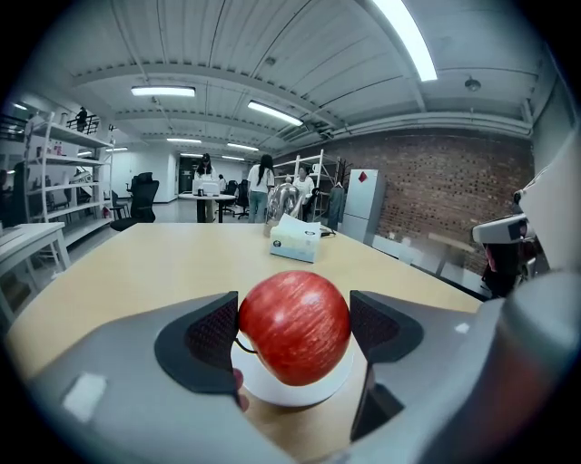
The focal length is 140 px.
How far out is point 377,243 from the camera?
8.152 feet

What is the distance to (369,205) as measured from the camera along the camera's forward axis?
2052 mm

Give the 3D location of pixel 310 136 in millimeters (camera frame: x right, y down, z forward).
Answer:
(501, -2564, 3359)

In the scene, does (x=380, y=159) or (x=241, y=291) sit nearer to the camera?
(x=241, y=291)

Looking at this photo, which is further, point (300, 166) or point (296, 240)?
point (300, 166)

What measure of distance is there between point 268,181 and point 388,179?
2.251 meters

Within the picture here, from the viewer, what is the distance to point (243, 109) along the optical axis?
2.499 metres

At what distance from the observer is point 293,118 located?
229.4cm

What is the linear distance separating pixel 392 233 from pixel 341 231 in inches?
38.51

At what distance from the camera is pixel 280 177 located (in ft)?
13.865

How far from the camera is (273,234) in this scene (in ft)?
1.189

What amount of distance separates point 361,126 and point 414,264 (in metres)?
2.756

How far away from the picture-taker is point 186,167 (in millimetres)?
4605

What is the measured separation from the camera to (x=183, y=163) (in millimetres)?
4501

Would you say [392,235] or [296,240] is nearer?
[296,240]

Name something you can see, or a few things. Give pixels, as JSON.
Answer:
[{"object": "apple", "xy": [295, 326]}, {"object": "plate", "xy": [309, 391]}]

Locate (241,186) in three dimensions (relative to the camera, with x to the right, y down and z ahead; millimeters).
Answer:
(-1410, -1195, 3638)

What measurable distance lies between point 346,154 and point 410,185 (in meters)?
1.661
